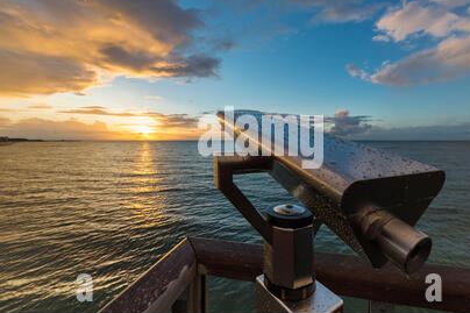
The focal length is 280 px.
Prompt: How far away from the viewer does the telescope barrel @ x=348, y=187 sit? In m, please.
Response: 0.44 m

